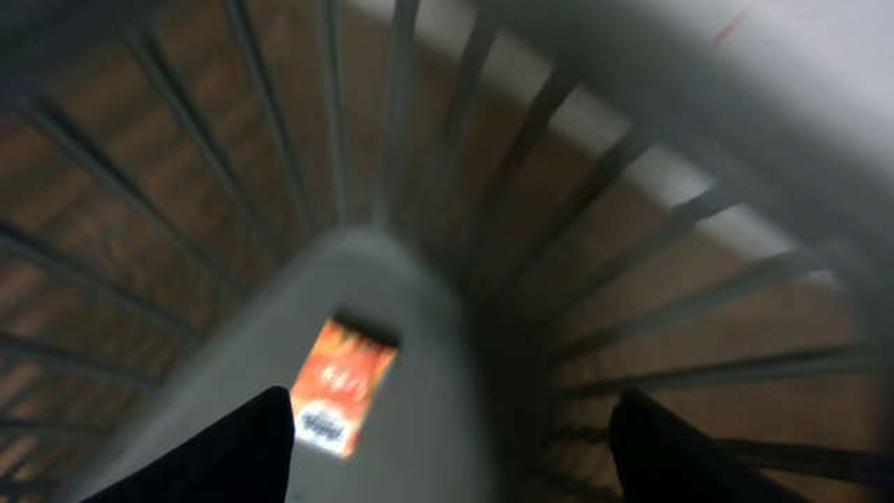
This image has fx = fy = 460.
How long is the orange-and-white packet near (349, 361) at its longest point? It measures roughly 85 millimeters.
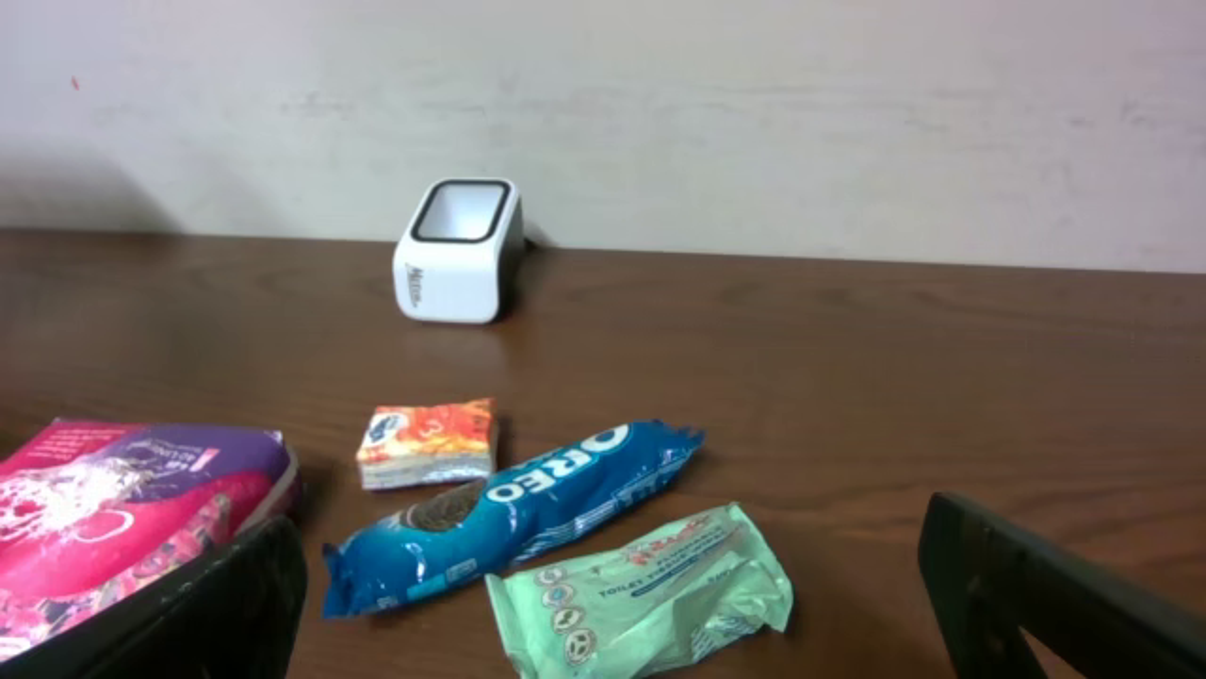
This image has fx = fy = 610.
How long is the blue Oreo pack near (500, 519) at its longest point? It measures roughly 190 millimeters.
